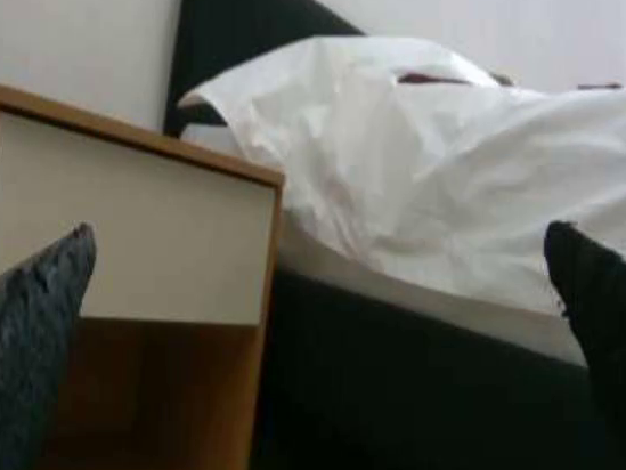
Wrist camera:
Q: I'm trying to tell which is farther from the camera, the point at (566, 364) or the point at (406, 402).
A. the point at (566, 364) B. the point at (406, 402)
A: B.
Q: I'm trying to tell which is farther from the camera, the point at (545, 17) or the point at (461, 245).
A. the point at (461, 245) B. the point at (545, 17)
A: B.
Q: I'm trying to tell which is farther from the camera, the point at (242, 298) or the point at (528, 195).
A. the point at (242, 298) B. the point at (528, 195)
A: A.
